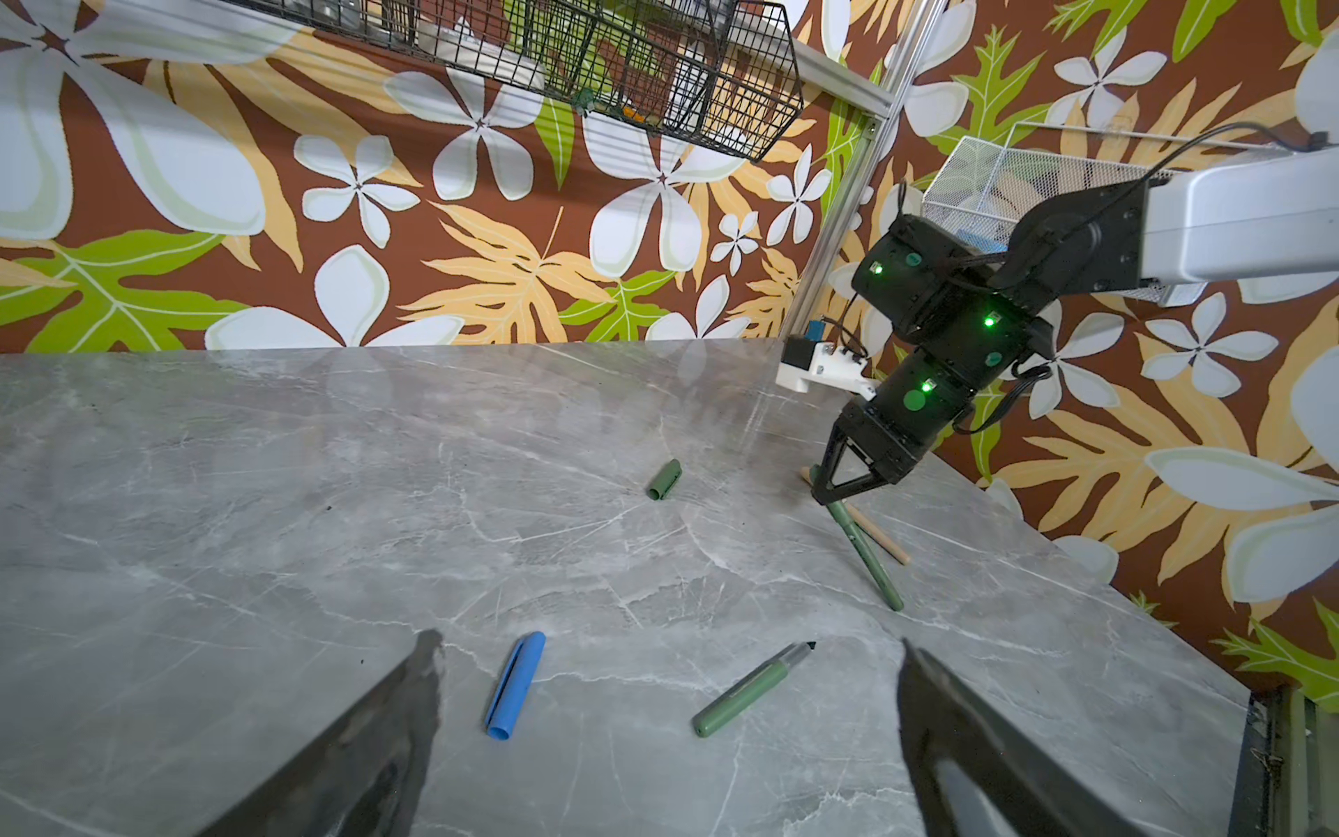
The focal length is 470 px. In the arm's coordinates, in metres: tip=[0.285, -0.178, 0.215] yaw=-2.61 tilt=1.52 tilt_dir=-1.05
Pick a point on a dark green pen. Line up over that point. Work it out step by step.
Dark green pen: at (718, 713)
Where the gripper would land: below the image
Offset right in the image ~ 0.090 m
Offset up in the image ~ 0.114 m
Image right, in the arm's axes = (cos(yaw), sin(yaw)) = (cos(-2.61), sin(-2.61)) = (-0.862, -0.507)
Image up, in the arm's axes = (-sin(yaw), cos(yaw)) = (0.507, -0.862)
Move = offset right * image right + offset up * image up = 0.090 * (-0.862, -0.507) + 0.114 * (0.507, -0.862) = (-0.020, -0.144) m
Target = tip + move = (0.285, -0.178) + (-0.020, -0.144) = (0.265, -0.322) m
Distance to move = sqrt((-0.020)**2 + (-0.144)**2) = 0.145 m
Lined up before moving (within 0.02 m)? 0.145 >= 0.02, so no
